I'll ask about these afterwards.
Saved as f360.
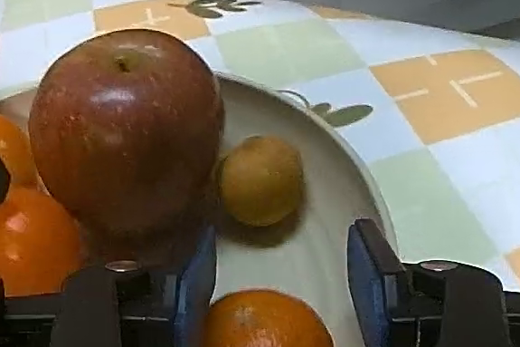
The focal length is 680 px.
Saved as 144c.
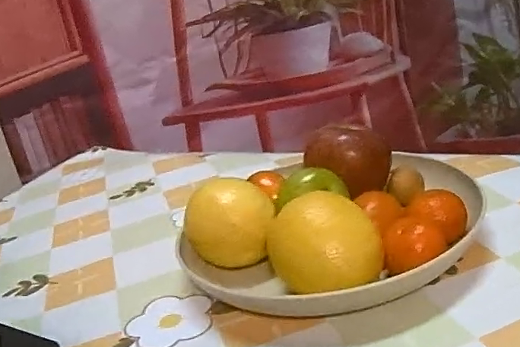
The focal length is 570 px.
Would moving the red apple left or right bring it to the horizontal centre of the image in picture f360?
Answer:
right
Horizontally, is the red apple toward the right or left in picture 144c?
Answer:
right
